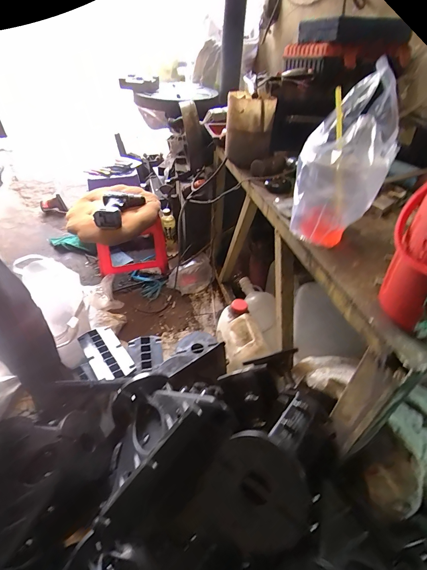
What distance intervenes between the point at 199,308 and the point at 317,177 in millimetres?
749

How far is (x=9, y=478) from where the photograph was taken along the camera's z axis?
1.586 feet

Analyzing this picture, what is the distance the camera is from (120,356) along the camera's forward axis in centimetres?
76.5

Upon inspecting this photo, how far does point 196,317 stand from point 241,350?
0.423m

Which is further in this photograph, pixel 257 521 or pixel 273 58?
pixel 273 58

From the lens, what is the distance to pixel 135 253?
4.462 ft

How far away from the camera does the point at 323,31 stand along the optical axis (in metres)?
0.783

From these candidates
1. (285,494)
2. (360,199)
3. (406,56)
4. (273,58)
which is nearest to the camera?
(285,494)

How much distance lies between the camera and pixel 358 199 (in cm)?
49.0

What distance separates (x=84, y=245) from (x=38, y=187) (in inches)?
34.31

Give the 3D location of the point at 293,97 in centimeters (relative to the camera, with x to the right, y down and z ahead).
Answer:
(21.7, -50.5, 81.1)

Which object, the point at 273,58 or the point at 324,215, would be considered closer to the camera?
the point at 324,215

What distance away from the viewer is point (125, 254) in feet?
4.376

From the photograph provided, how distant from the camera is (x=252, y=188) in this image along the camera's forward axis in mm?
722

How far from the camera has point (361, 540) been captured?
1.297ft

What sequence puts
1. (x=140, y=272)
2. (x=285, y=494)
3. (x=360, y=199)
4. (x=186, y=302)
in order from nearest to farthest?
(x=285, y=494) → (x=360, y=199) → (x=186, y=302) → (x=140, y=272)

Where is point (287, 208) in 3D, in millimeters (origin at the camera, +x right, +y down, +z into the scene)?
(146, -150, 592)

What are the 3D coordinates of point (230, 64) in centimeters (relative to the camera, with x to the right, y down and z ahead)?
(8.9, -112.4, 153.5)

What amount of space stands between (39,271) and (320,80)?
0.945 metres

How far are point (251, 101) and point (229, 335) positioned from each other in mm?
556

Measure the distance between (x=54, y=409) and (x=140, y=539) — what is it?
0.998ft

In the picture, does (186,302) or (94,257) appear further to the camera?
(94,257)

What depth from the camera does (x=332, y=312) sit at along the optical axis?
686 millimetres
